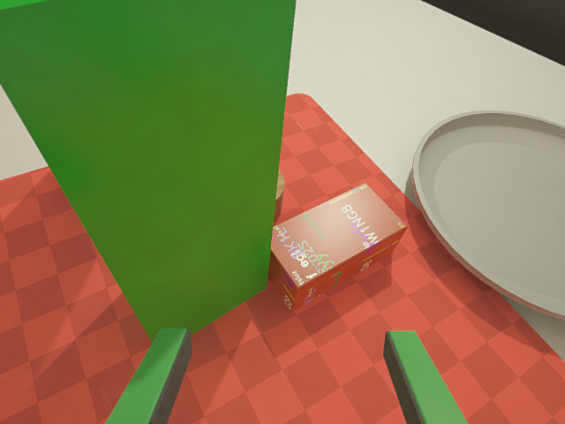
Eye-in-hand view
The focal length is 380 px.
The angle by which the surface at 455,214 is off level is 0°.
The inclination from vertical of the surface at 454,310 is 90°.
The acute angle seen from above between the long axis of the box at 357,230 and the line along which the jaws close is 34°.
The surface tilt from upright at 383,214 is 90°.
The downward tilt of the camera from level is 53°.
